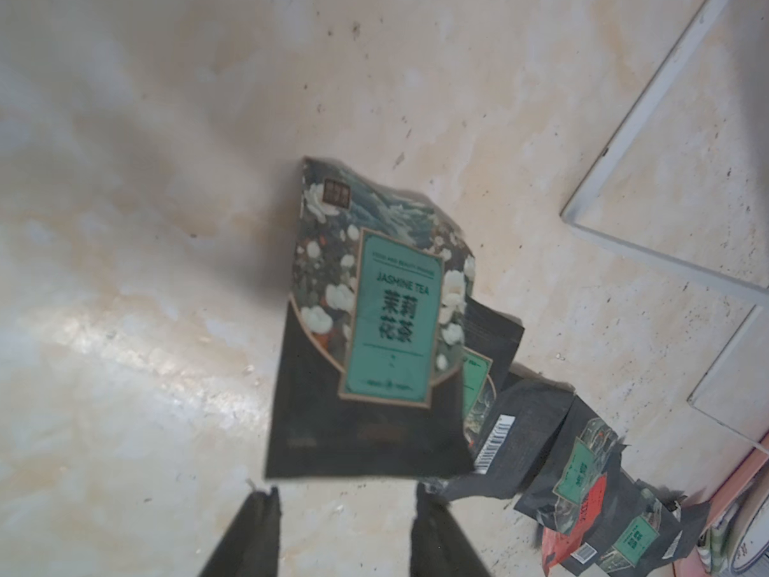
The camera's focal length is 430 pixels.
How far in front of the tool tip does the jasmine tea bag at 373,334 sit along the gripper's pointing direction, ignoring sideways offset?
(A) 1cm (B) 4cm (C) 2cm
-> B
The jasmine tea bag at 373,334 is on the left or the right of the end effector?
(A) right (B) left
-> A
